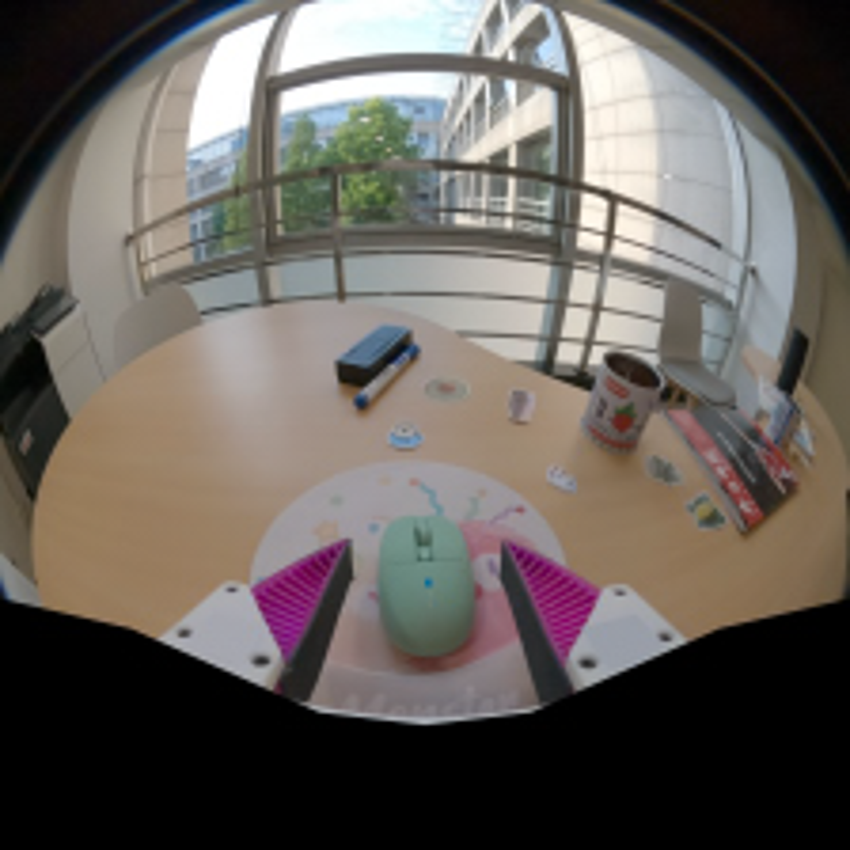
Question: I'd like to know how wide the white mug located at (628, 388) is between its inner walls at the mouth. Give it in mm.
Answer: About 67 mm.

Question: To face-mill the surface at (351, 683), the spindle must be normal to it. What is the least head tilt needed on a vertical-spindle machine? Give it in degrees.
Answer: About 26°.

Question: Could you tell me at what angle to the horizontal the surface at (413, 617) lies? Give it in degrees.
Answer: About 20°.

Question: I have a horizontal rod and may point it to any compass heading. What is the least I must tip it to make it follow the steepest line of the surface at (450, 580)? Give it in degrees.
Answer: About 12°.

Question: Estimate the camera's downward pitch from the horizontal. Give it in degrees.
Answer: About 39°.

